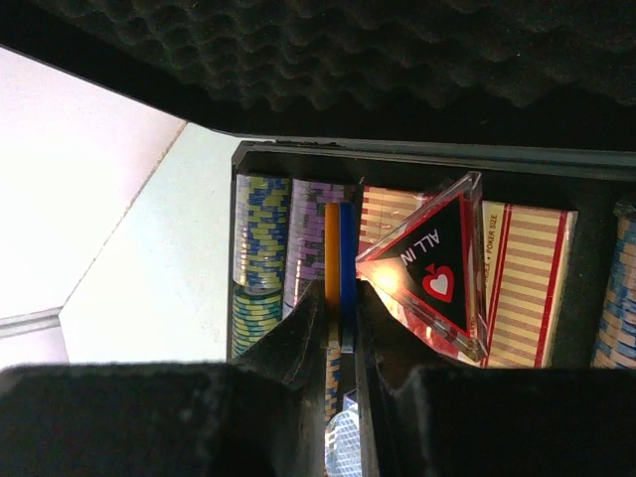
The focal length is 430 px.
[INFO] the red-white card box at (527,283) camera distance: 14.7cm.
[INFO] measured depth of the spot at (546,168): 14.7cm.
[INFO] the spot at (399,274) camera range: 18.3cm.
[INFO] farther target (the spot at (15,300), the spot at (405,183)): The spot at (15,300).
[INFO] farther object (the spot at (241,59) | the spot at (594,271)): The spot at (241,59).
[INFO] distance camera to the spot at (511,38): 12.2cm.
